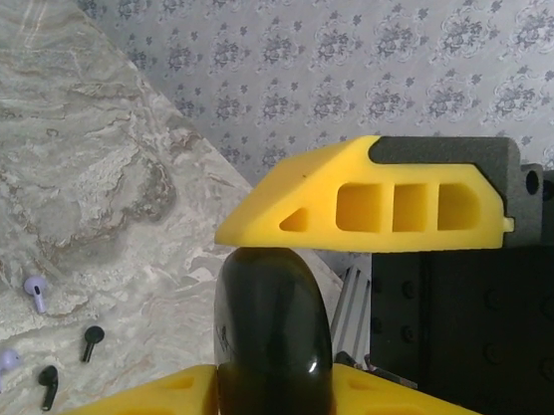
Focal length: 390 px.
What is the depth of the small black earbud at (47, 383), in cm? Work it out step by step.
Actual size ≈ 3.1 cm
Edge pixels: (46, 366), (50, 407)
Apparent size = √((50 − 46)² + (407 − 366)²) = 41 px
Depth = focal length × actual size / apparent size = 390 × 3.1 / 41 = 29.5 cm
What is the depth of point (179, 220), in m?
0.505
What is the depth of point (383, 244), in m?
0.089
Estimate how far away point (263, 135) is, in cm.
69.2
